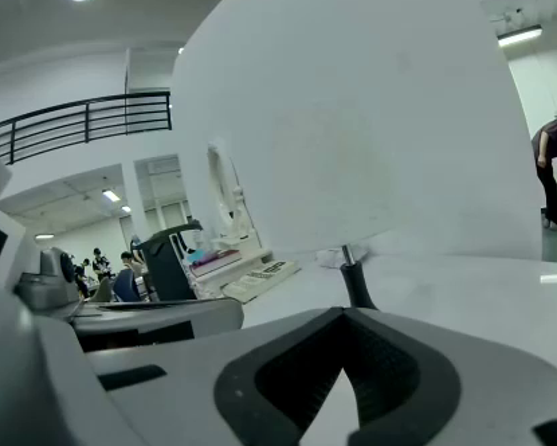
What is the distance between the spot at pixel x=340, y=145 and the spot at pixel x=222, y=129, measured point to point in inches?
55.4
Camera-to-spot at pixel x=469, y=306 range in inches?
9.3
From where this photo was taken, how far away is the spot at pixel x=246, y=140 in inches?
45.3
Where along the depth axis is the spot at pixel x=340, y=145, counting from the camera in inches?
8.7
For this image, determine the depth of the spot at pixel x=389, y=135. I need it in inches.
18.4
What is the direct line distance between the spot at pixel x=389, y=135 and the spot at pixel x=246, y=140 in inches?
34.4
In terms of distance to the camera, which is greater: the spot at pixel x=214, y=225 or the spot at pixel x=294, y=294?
spot at pixel x=214, y=225
